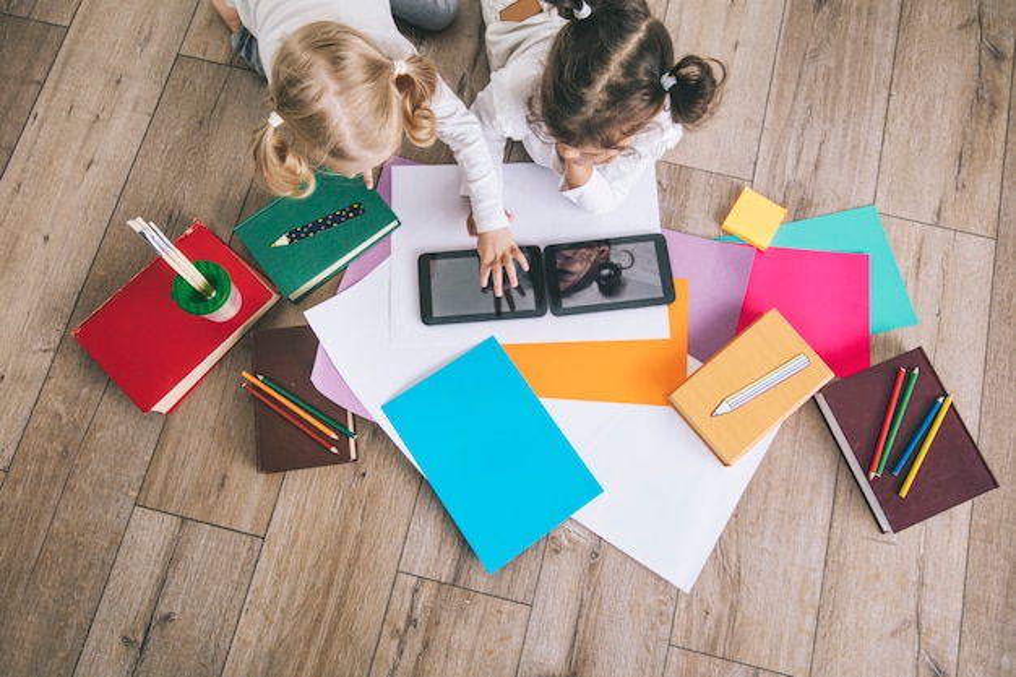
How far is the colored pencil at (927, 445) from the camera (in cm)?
90.4
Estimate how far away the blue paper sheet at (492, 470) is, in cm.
92.0
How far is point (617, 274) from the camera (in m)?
0.95
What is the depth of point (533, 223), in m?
0.98
